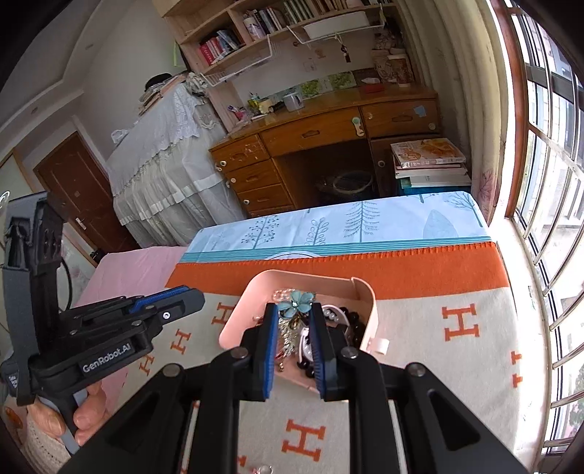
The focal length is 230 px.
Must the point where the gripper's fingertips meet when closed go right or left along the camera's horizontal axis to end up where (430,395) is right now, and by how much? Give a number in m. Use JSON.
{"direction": "right", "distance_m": 0.045}

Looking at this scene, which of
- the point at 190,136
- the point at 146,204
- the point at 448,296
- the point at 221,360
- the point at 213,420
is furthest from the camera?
the point at 146,204

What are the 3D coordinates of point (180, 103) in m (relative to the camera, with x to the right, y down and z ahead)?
(-0.678, -0.889, 1.002)

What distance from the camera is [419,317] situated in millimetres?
224

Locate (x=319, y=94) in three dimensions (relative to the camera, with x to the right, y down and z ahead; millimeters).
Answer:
(167, -967, 1130)

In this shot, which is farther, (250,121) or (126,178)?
(126,178)

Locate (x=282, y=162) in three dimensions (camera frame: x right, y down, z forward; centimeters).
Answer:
(-5.7, -47.5, 113.6)

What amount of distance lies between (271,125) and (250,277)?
2.724 feet

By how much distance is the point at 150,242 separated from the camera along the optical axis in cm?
193.4

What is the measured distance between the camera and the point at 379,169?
93.6cm

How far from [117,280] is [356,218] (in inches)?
50.06

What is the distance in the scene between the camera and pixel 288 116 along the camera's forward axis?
0.915m

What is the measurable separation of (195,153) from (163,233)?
837 millimetres

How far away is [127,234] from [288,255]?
320.0 cm

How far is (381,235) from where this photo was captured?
0.332 metres

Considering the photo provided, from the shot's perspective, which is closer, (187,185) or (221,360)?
(221,360)

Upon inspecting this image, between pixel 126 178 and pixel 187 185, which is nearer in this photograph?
pixel 187 185

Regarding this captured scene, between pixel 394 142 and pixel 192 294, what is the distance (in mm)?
956

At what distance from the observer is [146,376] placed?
12.29 inches

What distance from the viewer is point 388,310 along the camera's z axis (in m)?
0.249

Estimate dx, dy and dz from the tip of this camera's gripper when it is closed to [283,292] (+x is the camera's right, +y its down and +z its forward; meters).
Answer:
(-0.015, 0.024, 0.193)

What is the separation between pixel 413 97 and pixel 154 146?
154.4 centimetres

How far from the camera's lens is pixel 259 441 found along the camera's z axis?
19.0 centimetres

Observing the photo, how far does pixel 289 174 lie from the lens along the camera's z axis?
1.205m

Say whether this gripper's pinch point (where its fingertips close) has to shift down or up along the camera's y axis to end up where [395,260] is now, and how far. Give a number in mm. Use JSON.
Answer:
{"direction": "up", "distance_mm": 23}

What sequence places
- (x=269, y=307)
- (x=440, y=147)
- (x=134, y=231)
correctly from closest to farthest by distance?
(x=269, y=307), (x=440, y=147), (x=134, y=231)

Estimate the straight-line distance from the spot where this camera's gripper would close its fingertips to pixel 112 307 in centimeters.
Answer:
15.4
